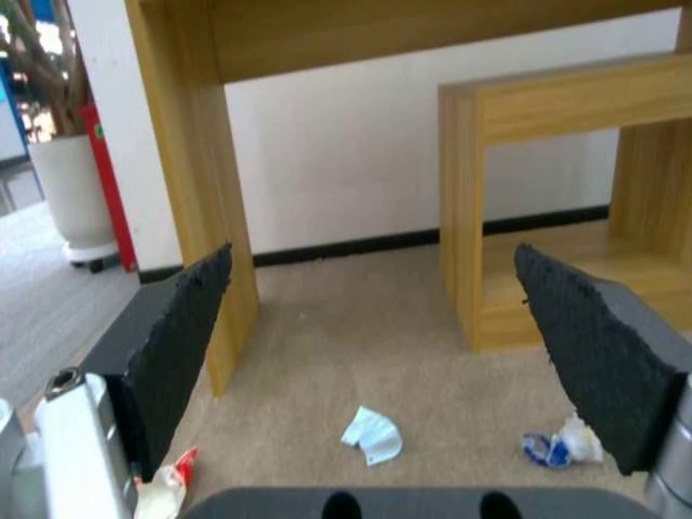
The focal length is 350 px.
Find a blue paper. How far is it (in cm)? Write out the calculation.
Position in the image: (373, 436)
Edges: (349, 424), (398, 453)
Apparent size = sqrt((398 - 349)^2 + (453 - 424)^2) = 57 px
True size ≈ 11.1 cm
Distance from the camera = focal length * true size / apparent size = 350 * 11.1 / 57 = 68.2 cm
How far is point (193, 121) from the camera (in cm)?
82.3
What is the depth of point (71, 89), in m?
1.594
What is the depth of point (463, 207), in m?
0.867
